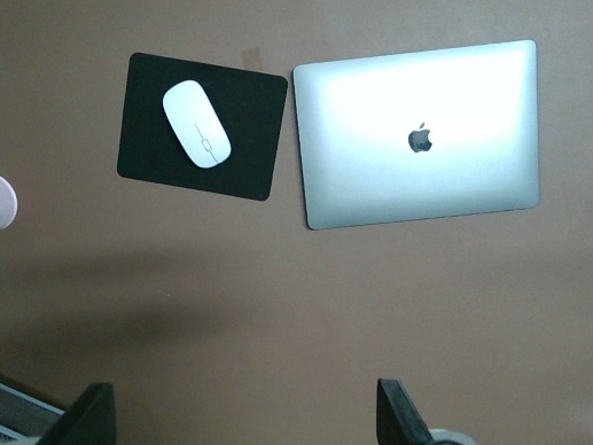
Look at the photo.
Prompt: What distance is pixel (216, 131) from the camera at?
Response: 56 centimeters

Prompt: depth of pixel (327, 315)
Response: 62 centimeters

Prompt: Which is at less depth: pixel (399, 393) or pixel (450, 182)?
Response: Pixel (399, 393)

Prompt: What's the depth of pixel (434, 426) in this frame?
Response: 65 centimeters

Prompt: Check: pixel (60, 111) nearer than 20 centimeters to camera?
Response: No

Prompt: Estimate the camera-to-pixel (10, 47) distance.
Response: 56 centimeters

